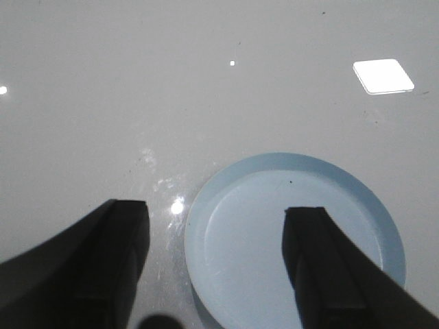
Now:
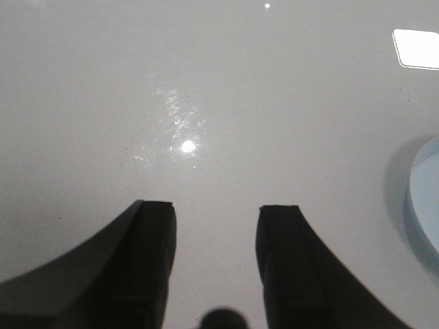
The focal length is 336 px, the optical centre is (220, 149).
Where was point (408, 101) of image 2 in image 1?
[377, 122]
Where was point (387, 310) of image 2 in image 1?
on the gripper
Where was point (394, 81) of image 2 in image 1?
[358, 105]
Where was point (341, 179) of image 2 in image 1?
hidden
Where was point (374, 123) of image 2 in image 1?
[347, 151]
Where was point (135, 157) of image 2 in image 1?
hidden
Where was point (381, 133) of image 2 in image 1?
[357, 162]
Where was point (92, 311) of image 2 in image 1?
on the gripper
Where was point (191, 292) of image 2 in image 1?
out of view
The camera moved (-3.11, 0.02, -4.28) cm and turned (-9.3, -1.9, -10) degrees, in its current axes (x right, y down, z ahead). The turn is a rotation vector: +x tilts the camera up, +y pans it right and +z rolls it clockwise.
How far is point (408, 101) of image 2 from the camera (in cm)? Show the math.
In image 1: (377, 122)
Lens distortion: small
Without the rotation = (377, 122) rotated by (9.3, 1.9, 10) degrees = (401, 95)
Parallax in x = 401 - 408 = -7 px, too small to triangulate
Estimated depth ~ 42.8 cm
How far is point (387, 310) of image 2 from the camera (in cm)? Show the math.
In image 1: it moves with the camera, so can't triangulate
Estimated depth ~ 6.9 cm
